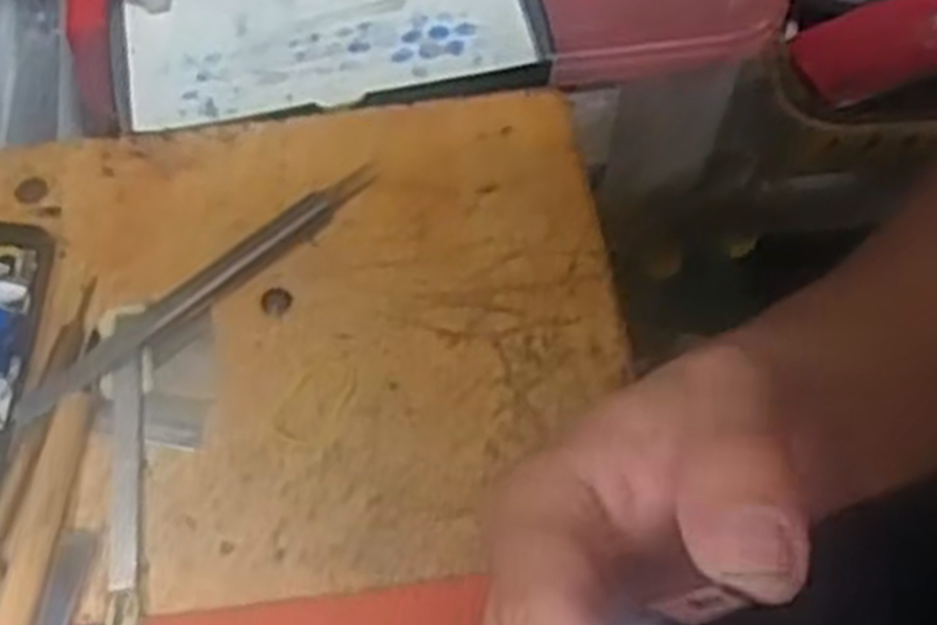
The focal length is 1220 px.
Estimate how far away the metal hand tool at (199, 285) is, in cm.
43.3
